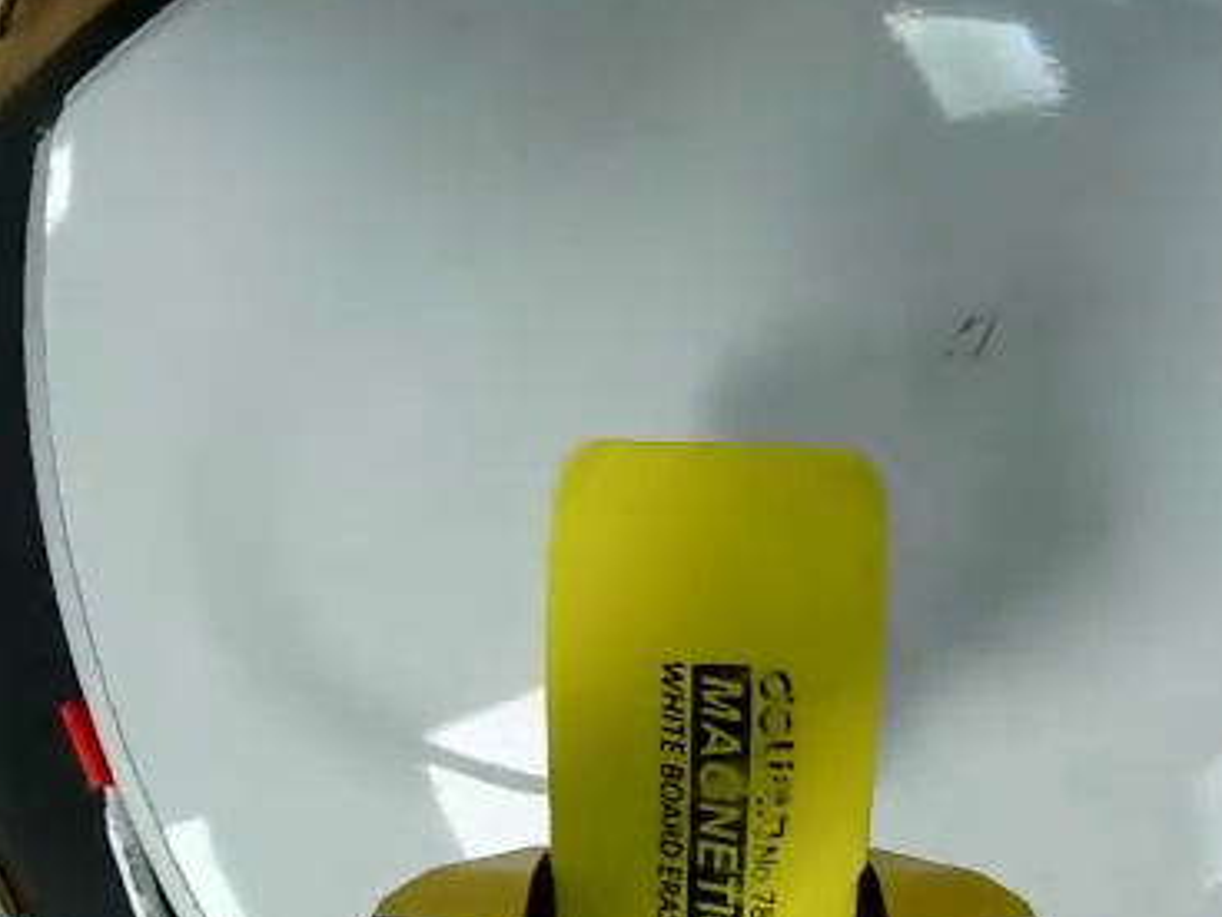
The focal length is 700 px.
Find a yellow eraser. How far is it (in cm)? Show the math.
Pixel: (712, 573)
Endpoints: (549, 772), (871, 772)
Size in pixels = 871 - 549 = 322 px
Real size: about 4.4 cm
Distance from the camera = focal length * real size / size in pixels = 700 * 4.4 / 322 = 9.6 cm
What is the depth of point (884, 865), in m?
0.092
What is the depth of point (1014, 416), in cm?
17.9
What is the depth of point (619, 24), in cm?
18.0
